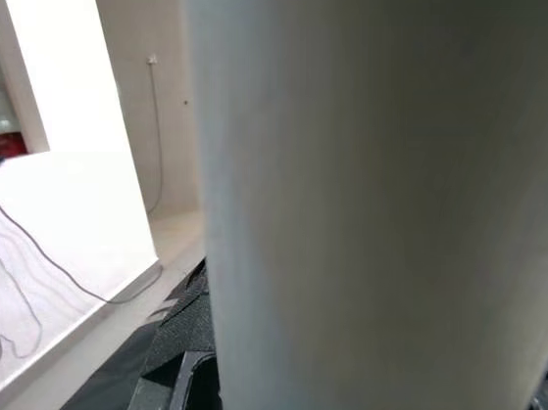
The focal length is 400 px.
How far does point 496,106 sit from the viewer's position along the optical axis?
0.036 m

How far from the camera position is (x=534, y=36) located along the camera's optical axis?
0.034 meters

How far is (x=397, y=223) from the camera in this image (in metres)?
0.042

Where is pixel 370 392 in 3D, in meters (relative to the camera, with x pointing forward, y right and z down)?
(0.054, 0.013, 0.026)

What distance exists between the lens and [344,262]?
4.6cm

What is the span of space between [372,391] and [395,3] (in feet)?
0.157

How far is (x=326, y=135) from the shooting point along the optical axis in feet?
0.131

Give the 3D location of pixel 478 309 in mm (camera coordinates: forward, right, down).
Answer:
(47, 25, 13)

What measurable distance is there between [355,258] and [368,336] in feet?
0.038

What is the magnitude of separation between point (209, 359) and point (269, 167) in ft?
0.130

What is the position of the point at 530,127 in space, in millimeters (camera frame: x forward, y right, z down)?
(38, 25, -8)

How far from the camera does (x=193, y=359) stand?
2.64 inches

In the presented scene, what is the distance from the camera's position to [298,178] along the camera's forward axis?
0.043 m

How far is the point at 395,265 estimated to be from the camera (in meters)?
0.045

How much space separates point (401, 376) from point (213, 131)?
0.131 feet

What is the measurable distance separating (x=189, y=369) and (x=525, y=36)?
65 mm

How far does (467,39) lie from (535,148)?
1.4cm

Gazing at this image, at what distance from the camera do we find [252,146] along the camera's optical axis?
44 mm
